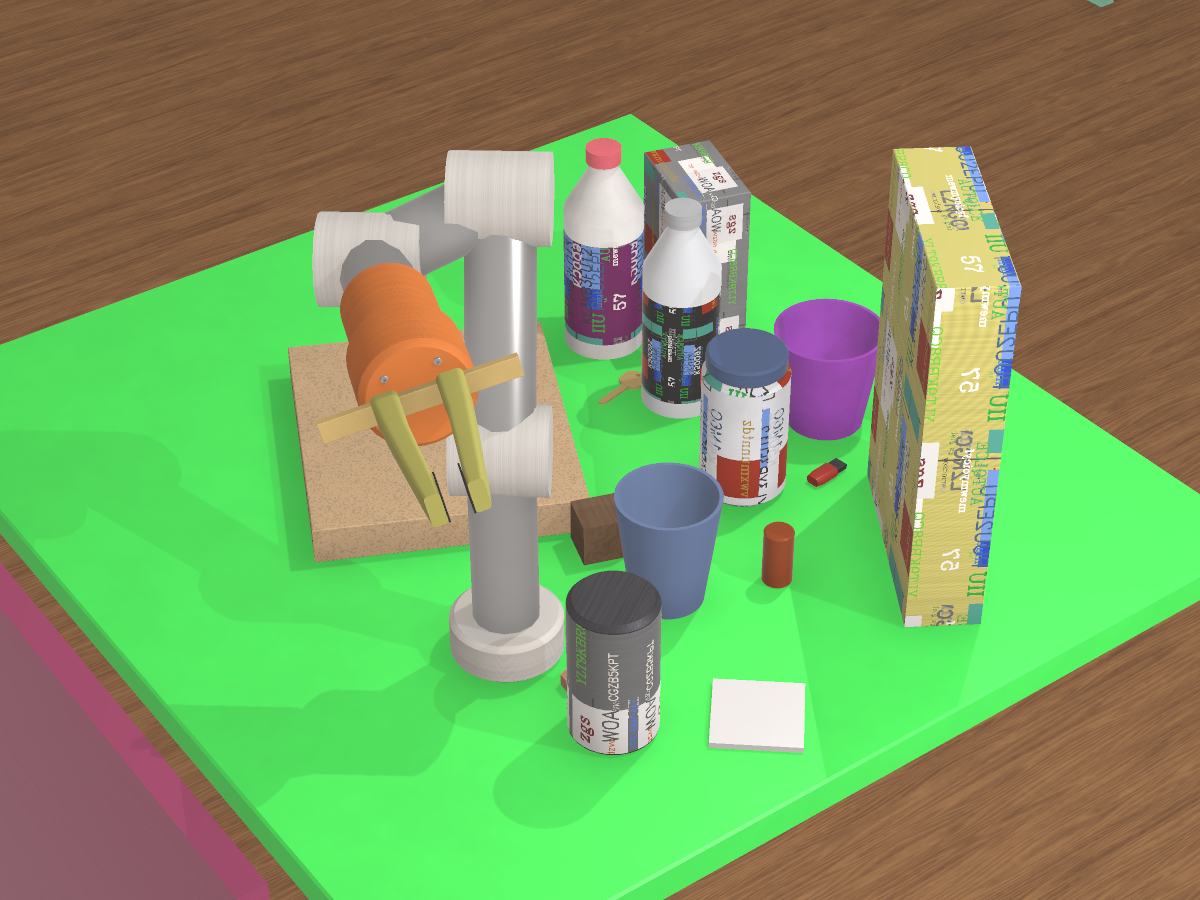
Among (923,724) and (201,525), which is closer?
(923,724)

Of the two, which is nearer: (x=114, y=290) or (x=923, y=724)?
(x=923, y=724)

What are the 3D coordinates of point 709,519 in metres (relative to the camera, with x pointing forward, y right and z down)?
(1.785, 0.080, 0.051)

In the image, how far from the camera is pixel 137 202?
13.429 ft

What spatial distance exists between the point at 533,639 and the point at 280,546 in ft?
0.833

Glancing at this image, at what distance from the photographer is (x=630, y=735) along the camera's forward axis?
1713 millimetres

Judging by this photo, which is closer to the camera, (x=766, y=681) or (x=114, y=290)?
(x=766, y=681)

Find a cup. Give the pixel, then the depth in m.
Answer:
(829,365), 1.959 m

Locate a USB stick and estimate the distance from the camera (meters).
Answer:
(826, 472), 1.972 meters

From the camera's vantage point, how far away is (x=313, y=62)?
4481mm

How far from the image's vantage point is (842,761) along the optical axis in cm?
172.2

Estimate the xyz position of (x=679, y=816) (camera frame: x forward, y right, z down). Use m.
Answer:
(1.680, 0.055, 0.252)

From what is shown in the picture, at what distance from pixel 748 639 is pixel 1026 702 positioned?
1.374 metres

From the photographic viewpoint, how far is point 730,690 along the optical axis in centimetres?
177.3

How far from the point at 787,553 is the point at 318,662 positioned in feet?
1.188

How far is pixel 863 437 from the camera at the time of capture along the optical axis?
2024 millimetres

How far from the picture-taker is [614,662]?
1669 millimetres

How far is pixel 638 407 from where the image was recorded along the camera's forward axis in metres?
2.059

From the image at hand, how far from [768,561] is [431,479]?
0.526 m
